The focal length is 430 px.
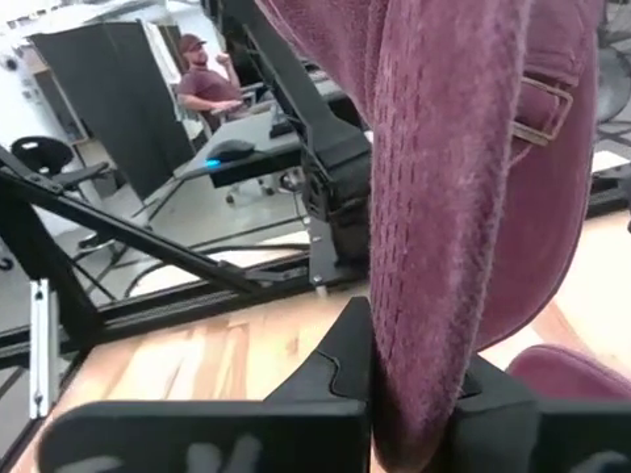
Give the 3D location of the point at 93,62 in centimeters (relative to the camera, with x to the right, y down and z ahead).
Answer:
(-184.2, -145.3, 364.5)

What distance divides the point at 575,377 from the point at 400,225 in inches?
9.14

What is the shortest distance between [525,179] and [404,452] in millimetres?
63

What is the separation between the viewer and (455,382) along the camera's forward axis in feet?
0.203

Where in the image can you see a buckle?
(547, 112)

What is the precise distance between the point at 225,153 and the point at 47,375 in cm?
63.4

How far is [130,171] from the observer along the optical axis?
3765mm

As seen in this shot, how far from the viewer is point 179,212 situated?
3822mm

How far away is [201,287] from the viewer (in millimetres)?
573

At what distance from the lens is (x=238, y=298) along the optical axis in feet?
1.738

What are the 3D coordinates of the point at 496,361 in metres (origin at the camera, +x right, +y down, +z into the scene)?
(0.151, 0.105, 0.347)

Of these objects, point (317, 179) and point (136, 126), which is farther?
point (136, 126)

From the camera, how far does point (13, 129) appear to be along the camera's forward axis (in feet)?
11.788

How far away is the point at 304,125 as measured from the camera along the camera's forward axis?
47.9 centimetres

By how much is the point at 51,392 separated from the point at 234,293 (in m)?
0.219

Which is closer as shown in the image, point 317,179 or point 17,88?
point 317,179

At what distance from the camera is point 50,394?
472mm

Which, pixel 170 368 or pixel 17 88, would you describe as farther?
pixel 17 88
